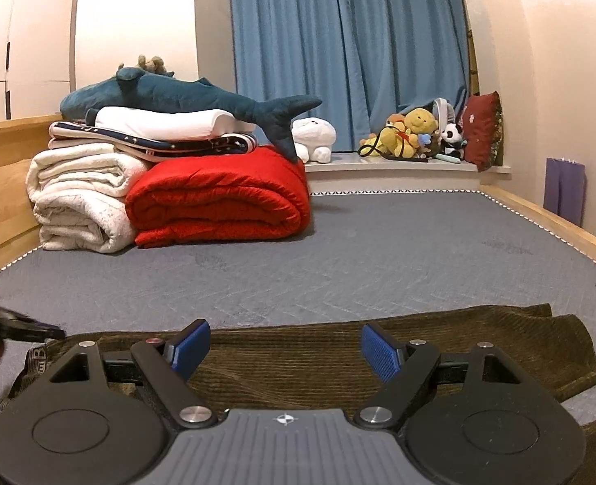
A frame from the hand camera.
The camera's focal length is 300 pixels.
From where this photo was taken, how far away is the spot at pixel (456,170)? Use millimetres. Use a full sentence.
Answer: The distance between the lens and the spot at pixel (456,170) is 1272 millimeters.
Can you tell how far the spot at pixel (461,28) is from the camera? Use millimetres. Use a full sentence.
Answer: From where the picture was taken, the spot at pixel (461,28) is about 1525 millimeters away.
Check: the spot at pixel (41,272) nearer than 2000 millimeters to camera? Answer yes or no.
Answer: Yes
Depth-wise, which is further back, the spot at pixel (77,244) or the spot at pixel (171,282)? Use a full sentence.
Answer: Out of the spot at pixel (77,244) and the spot at pixel (171,282), the one further from the camera is the spot at pixel (77,244).
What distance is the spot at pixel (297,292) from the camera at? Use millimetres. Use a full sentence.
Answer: Seen from the camera, the spot at pixel (297,292) lies at a depth of 598 millimeters.
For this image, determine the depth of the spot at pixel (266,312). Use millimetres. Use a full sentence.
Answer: The z-distance from the camera to the spot at pixel (266,312) is 540 millimeters.
